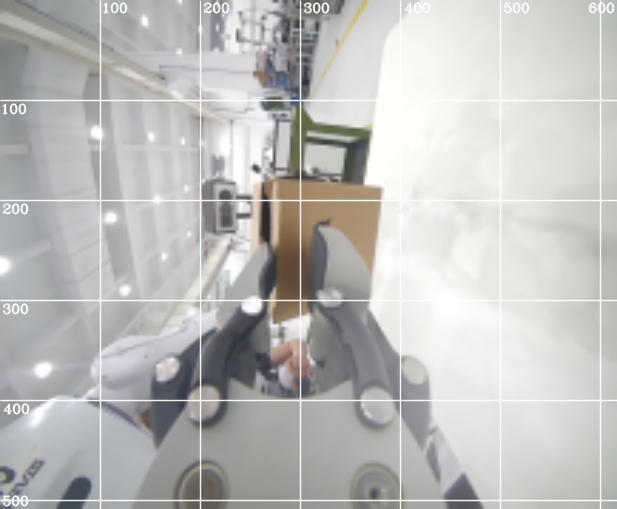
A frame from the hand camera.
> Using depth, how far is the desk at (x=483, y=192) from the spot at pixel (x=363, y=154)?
about 84 cm
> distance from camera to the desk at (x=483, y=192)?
about 24 cm
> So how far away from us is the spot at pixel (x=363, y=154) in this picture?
about 102 cm
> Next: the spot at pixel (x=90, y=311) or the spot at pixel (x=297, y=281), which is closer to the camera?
the spot at pixel (x=297, y=281)
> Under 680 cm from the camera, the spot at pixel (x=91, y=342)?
yes
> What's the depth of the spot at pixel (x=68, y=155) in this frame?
about 303 cm
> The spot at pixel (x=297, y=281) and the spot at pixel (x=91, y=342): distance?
about 498 cm
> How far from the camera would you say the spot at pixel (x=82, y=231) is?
about 328 cm
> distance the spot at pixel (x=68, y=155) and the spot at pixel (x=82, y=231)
about 112 cm
